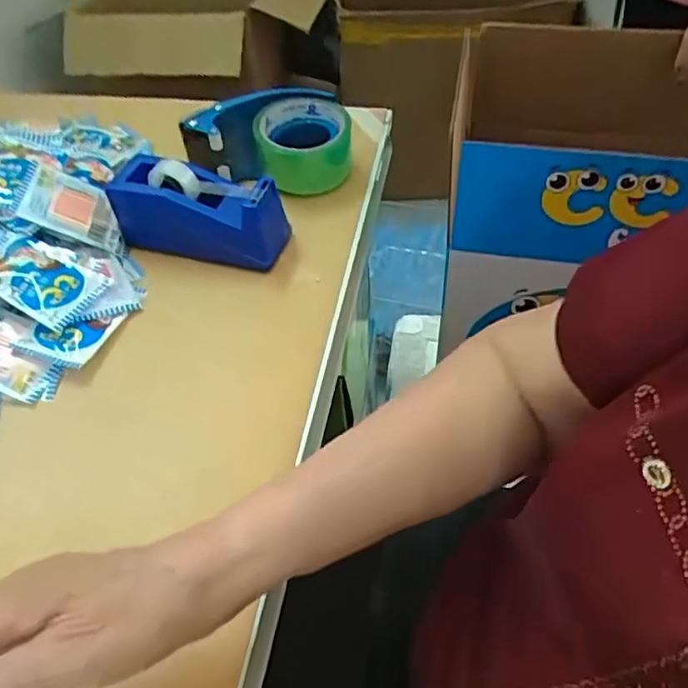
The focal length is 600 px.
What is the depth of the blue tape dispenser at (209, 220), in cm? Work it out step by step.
Opposite edges: (107, 194), (291, 230)
Actual size ~ 16.9 cm
Size in the image = sqrt((291 - 107)**2 + (230 - 194)**2) = 187 px
Distance = focal length * actual size / size in the image = 600 * 16.9 / 187 = 54.2 cm
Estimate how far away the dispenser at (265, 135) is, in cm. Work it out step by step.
Opposite edges: (183, 141), (351, 141)
Actual size ~ 16.7 cm
Size in the image = 351 - 183 = 168 px
Distance = focal length * actual size / size in the image = 600 * 16.7 / 168 = 59.6 cm
